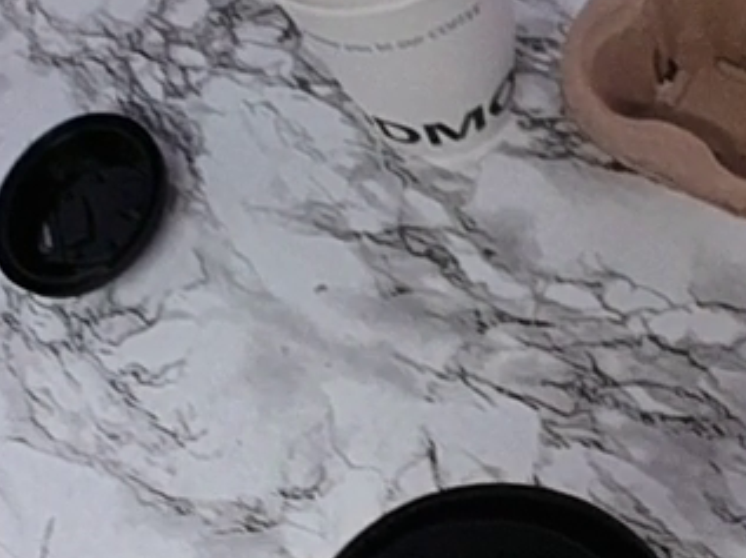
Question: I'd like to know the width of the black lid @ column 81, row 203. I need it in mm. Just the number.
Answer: 88

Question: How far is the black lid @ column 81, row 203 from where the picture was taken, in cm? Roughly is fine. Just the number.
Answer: 36

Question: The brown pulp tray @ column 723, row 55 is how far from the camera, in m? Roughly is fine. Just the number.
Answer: 0.29

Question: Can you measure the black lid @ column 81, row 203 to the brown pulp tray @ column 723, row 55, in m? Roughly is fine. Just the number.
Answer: 0.29

